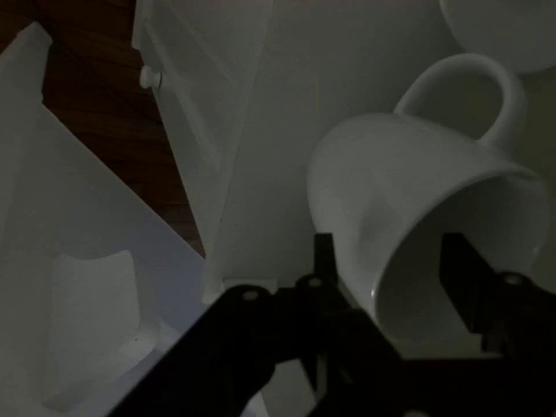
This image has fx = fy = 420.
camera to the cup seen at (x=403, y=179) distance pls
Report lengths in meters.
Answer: Close to 0.168 m.
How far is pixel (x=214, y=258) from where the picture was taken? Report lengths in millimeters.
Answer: Close to 269 mm.
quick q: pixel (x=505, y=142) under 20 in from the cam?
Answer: Yes
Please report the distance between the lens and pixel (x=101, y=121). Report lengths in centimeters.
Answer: 102.2 cm, roughly.
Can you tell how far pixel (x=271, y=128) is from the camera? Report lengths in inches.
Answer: Depth: 9.1 in.
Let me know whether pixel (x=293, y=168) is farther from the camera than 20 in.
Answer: No
